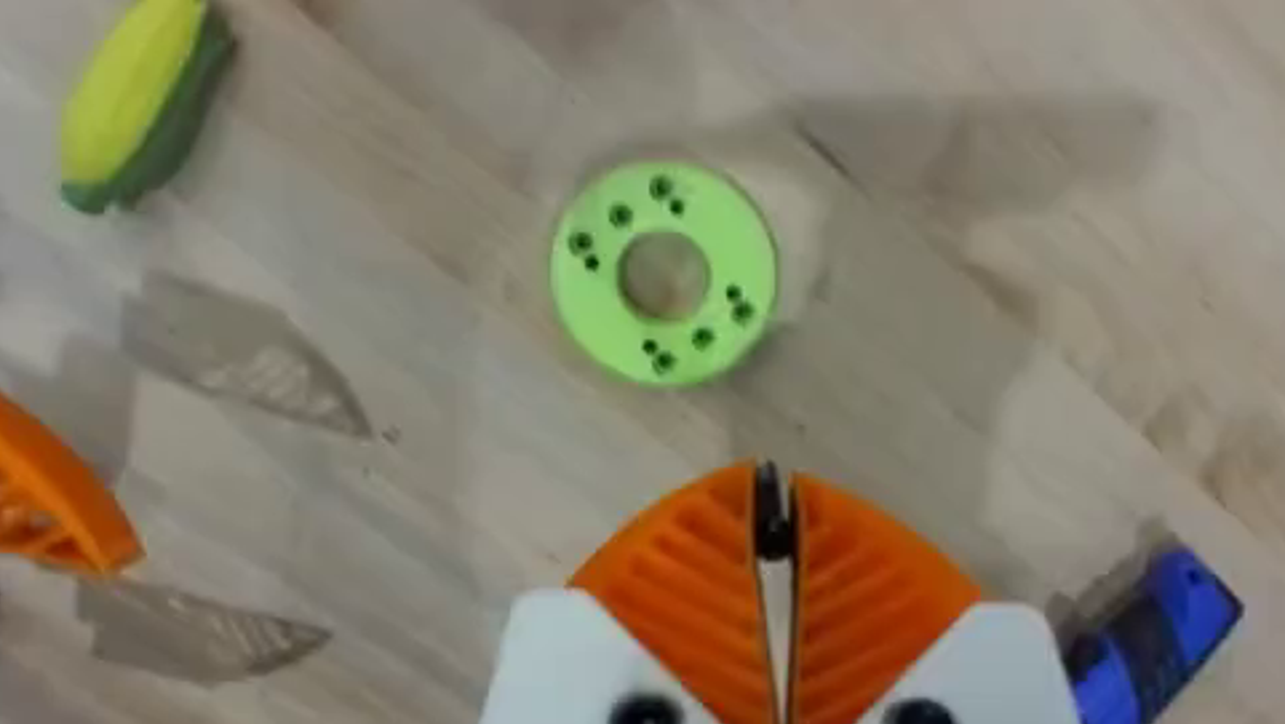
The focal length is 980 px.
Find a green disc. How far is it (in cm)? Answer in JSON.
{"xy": [653, 199], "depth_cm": 37.6}
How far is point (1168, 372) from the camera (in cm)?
41.9
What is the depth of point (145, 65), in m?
0.346
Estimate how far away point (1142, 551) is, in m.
0.443
